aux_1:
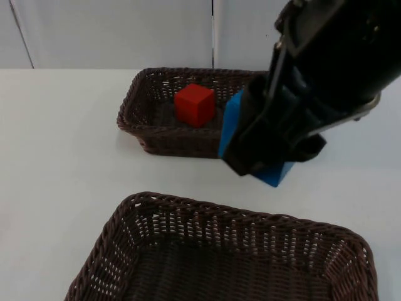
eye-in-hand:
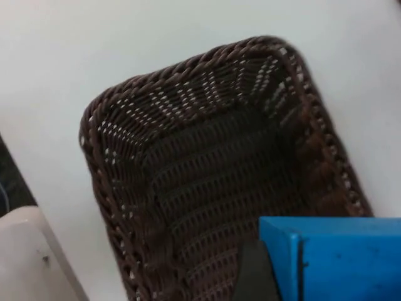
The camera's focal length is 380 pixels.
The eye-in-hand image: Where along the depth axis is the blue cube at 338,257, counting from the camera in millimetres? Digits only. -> 79
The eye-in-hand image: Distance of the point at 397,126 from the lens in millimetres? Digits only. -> 354
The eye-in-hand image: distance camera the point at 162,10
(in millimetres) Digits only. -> 390
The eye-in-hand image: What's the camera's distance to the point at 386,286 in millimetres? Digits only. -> 79
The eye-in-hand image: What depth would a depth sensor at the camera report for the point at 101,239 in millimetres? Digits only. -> 352
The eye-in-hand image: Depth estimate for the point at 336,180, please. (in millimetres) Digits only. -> 293
